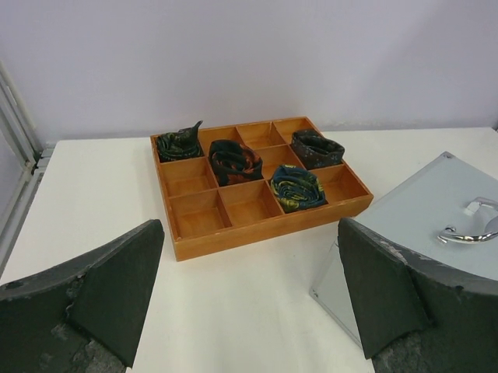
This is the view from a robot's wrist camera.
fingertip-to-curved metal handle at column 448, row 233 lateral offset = right by 21.2 cm
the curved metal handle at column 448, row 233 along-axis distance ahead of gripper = 8.4 cm
